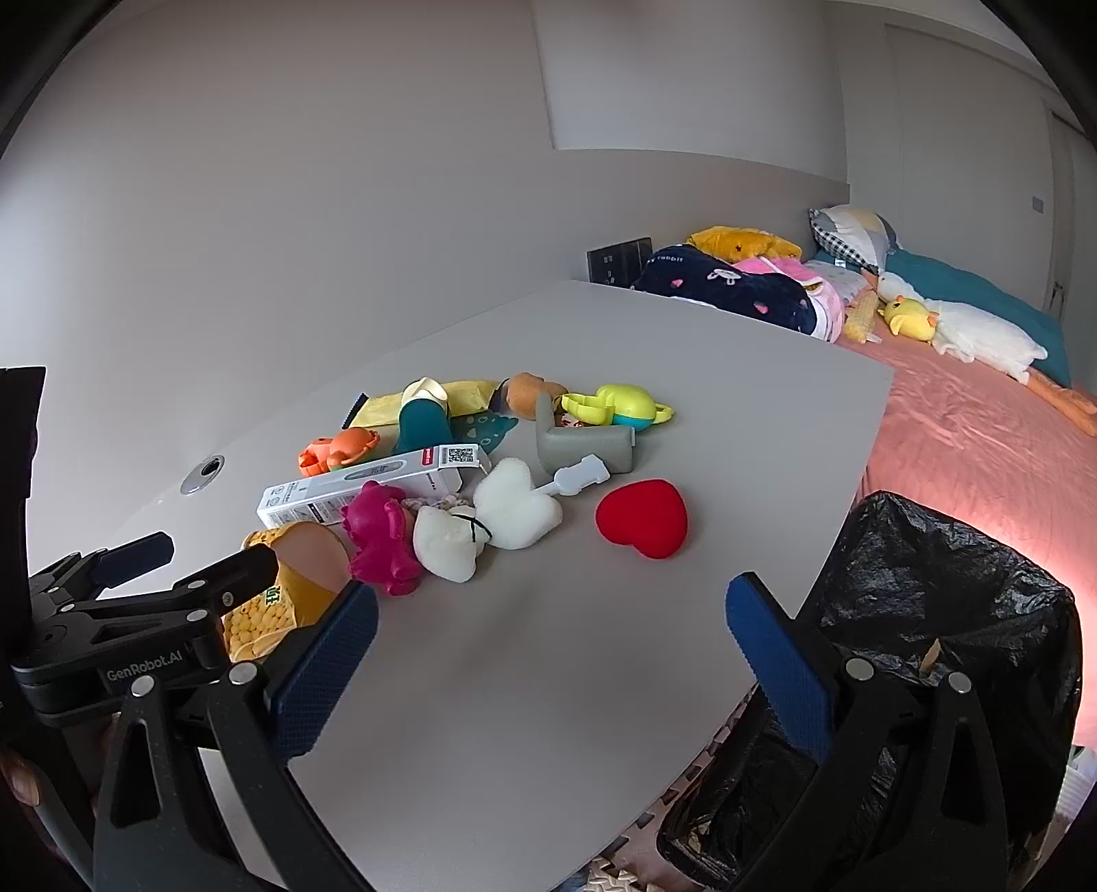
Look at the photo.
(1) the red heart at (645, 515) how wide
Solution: around 4.7 cm
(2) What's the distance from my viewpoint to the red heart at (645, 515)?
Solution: around 20.6 cm
